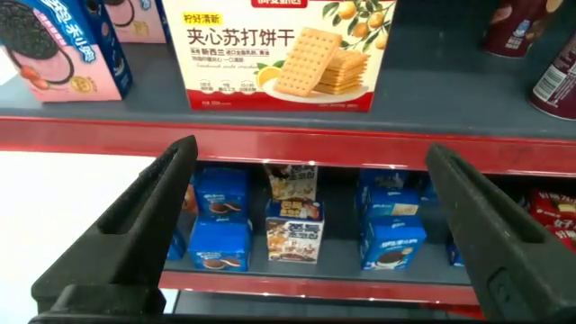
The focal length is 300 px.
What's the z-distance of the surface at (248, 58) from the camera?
Roughly 28.4 cm from the viewpoint.
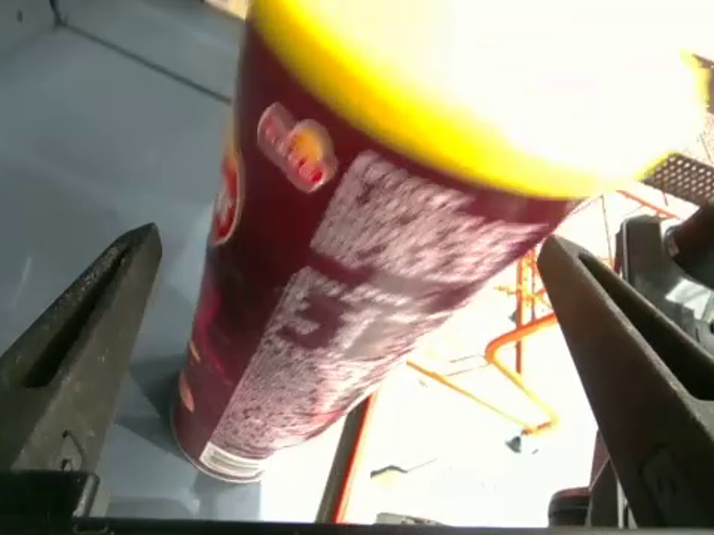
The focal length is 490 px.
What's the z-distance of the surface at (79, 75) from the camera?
Roughly 31.1 cm from the viewpoint.
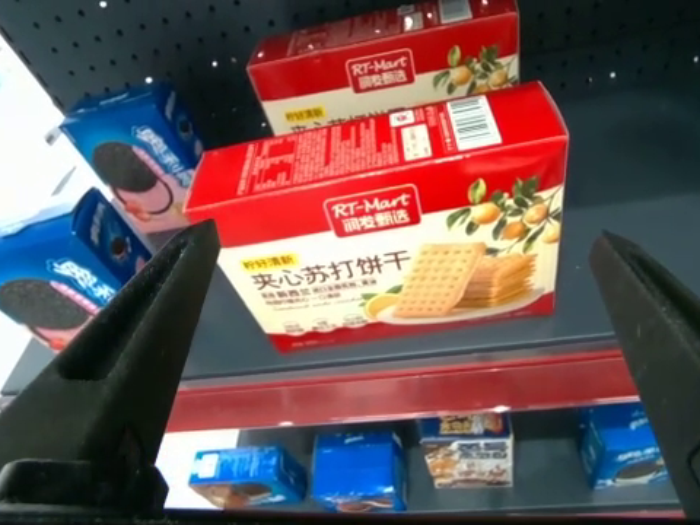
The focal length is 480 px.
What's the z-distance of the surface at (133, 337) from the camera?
Roughly 8.7 cm from the viewpoint.
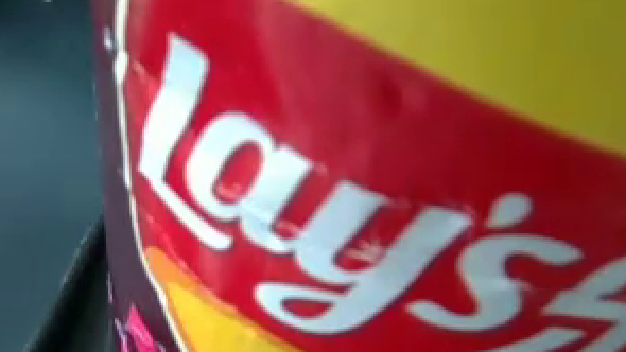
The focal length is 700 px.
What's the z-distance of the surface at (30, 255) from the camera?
Roughly 31.7 cm from the viewpoint.
